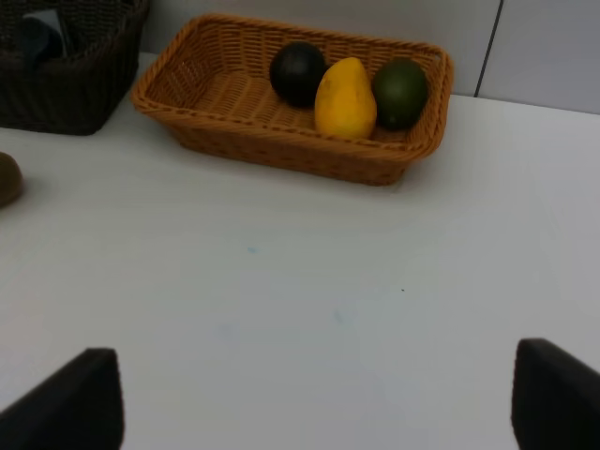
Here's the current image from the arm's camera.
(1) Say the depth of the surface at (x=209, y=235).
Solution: It's 20.6 inches away.
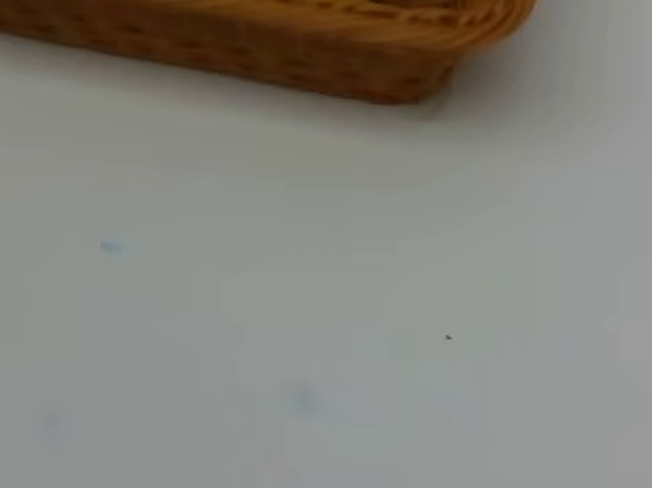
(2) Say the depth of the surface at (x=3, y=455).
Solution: It's 17.4 inches away.
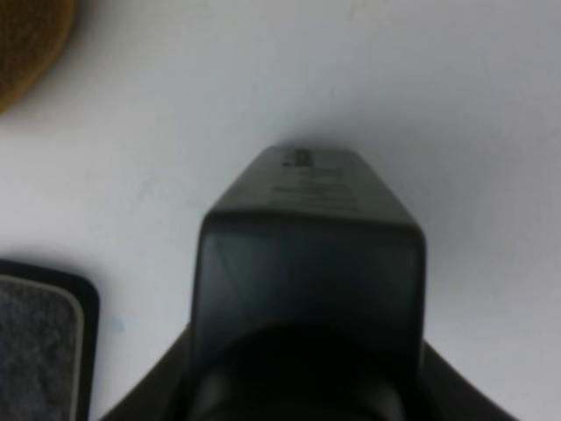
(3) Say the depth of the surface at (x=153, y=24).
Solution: It's 6.8 inches away.
